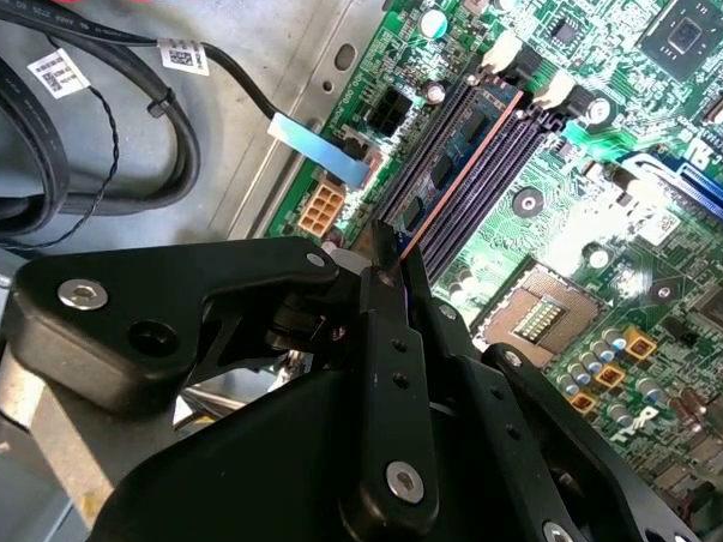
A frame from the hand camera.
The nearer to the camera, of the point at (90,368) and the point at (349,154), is the point at (90,368).
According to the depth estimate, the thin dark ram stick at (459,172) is 16.6cm from the camera.
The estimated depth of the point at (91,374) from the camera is 6.4cm.
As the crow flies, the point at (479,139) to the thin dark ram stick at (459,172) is 1.3cm.
